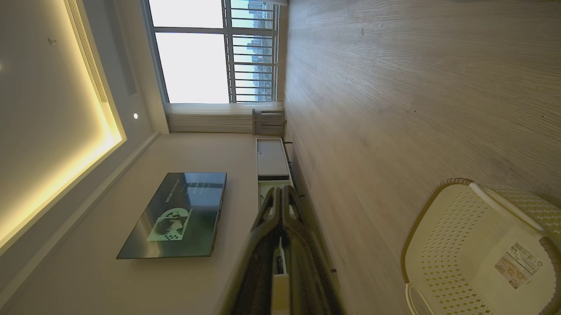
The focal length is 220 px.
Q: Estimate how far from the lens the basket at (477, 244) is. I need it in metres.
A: It's 0.423 m away.
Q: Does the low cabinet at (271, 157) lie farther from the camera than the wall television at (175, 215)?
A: Yes.
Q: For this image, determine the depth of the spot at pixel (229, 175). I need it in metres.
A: About 2.858 m.
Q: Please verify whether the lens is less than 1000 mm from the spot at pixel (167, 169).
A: No.
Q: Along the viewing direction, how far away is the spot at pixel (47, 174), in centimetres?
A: It's 233.3 cm away.
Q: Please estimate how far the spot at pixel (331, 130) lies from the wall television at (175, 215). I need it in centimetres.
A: Close to 171.0 cm.
